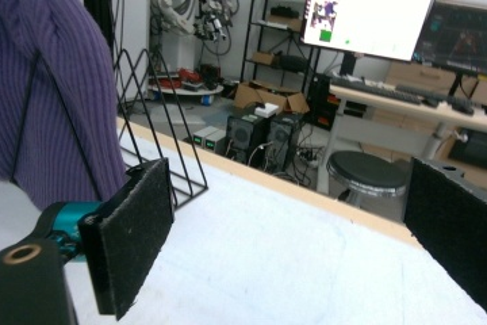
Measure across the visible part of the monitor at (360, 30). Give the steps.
True size ≈ 60.0 cm
Endpoints: (302, 30), (420, 30)
Size in the image = 420 - 302 = 118 px
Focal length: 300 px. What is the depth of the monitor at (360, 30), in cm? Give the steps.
Distance from the camera = focal length * true size / size in the image = 300 * 60.0 / 118 = 152.5 cm
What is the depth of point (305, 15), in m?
1.604
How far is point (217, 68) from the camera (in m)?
3.340
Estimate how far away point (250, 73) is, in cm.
342.1
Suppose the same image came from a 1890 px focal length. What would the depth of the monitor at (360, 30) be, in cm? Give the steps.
Distance from the camera = focal length * true size / size in the image = 1890 * 60.0 / 118 = 961.0 cm
